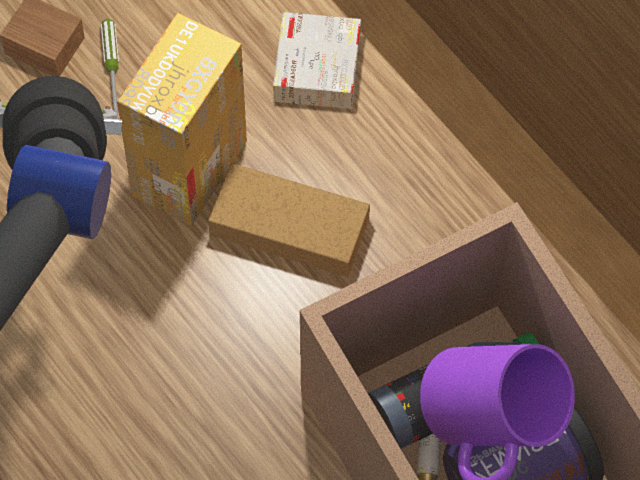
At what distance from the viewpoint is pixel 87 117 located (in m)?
1.828

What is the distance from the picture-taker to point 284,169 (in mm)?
2117

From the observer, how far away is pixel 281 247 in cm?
206.0

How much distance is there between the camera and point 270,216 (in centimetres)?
206.2

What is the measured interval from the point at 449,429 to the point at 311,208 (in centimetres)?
28.9

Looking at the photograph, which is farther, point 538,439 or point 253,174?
point 253,174

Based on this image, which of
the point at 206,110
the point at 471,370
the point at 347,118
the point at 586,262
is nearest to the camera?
the point at 471,370

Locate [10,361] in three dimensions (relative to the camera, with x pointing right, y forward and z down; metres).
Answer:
(-0.266, 2.035, 0.105)

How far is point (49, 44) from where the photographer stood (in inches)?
84.00

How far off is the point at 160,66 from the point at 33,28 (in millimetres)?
223

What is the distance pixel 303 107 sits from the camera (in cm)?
214.4

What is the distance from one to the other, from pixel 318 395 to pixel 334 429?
0.031 m

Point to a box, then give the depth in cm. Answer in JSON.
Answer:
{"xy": [317, 60], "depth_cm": 213.0}

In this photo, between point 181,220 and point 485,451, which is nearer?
point 485,451

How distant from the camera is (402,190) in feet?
6.915

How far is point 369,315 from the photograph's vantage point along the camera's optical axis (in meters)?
1.921

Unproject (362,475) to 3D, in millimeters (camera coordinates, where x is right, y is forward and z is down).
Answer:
(35, 1940, 193)

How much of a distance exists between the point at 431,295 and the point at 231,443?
215 millimetres
